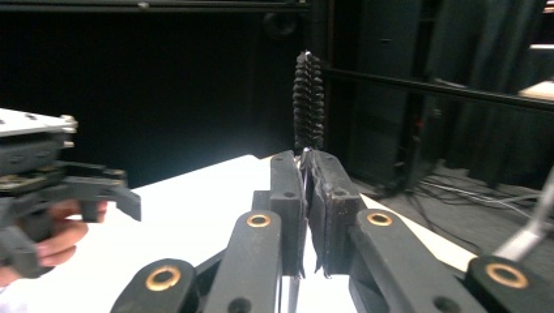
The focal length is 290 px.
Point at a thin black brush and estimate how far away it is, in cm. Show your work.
Position in the image: (309, 103)
Edges: (293, 100), (323, 100)
Apparent span = 323 - 293 = 30 px
Real span ≈ 1.2 cm
Depth = focal length * real span / apparent span = 290 * 1.2 / 30 = 11.6 cm
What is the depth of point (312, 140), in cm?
11.3
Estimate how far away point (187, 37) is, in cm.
113.2
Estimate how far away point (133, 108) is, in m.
1.101
